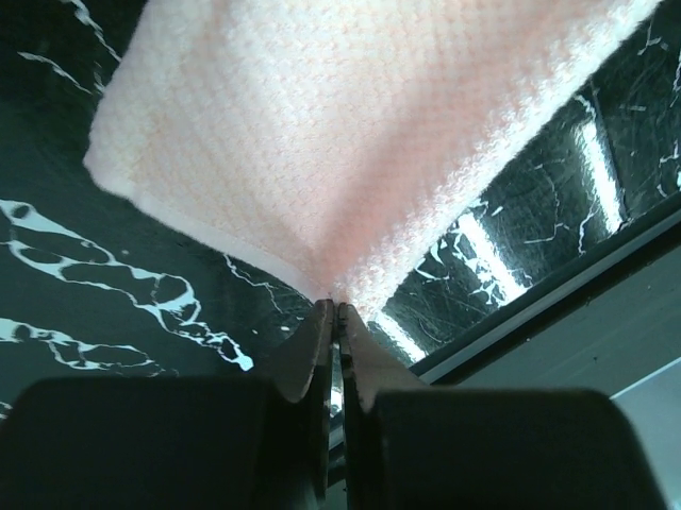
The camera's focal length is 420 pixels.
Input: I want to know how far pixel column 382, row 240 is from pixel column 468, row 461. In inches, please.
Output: 5.0in or so.
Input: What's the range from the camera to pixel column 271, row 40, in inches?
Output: About 5.3in from the camera.
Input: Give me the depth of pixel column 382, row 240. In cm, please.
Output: Around 15.5cm.
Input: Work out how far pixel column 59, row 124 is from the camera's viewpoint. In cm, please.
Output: Roughly 14.0cm from the viewpoint.
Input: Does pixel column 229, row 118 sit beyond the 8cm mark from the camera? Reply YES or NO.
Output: YES
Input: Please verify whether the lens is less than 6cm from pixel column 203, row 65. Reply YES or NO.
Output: NO
